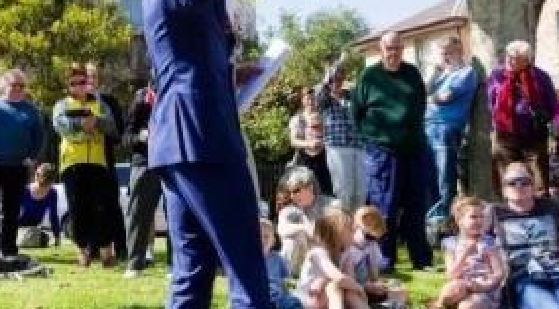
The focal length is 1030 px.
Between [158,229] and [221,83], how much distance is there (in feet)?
33.6

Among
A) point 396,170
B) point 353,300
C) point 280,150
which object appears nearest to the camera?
point 353,300

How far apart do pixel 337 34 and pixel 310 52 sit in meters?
10.1

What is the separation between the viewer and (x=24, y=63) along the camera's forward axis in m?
27.4

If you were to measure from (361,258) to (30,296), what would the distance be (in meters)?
2.26

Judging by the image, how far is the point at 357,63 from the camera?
114 feet

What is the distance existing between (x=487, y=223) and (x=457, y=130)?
3.15m

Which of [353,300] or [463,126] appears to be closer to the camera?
[353,300]

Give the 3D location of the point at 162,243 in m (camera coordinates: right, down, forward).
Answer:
(-1.44, 1.09, 12.59)

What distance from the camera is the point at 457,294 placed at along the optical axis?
21.7ft

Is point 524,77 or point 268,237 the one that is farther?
point 524,77

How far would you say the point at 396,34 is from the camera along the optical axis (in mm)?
8857

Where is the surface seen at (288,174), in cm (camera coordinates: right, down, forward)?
(7, 16, 829)

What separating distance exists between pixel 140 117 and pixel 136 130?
14 centimetres

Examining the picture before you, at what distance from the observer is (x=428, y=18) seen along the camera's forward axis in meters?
42.2

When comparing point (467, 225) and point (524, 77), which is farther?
point (524, 77)

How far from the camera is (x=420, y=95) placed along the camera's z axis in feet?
29.4

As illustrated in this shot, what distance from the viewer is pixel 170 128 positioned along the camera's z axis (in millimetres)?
3792

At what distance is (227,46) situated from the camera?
12.9 ft

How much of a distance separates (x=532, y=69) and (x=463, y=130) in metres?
0.88

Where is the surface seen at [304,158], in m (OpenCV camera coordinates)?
(0.25, 0.04, 10.75)

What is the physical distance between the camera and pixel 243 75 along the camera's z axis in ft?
13.8

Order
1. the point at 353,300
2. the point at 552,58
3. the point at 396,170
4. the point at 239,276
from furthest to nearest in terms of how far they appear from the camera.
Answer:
the point at 552,58 > the point at 396,170 > the point at 353,300 > the point at 239,276
